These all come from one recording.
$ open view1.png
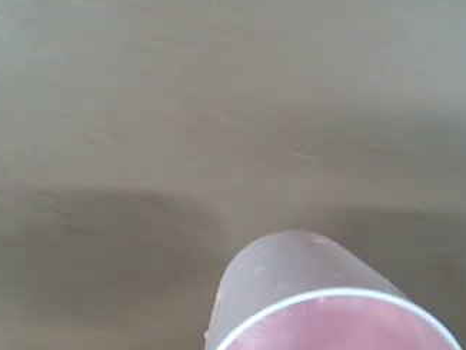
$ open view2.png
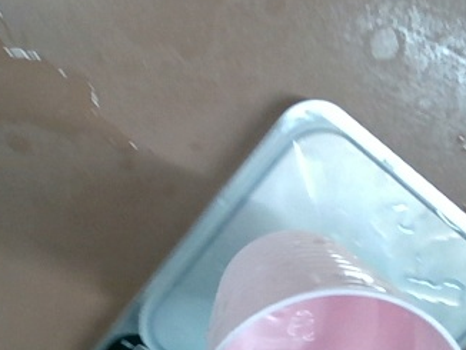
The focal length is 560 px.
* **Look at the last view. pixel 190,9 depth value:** 274 millimetres.
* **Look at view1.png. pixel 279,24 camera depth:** 295 millimetres.
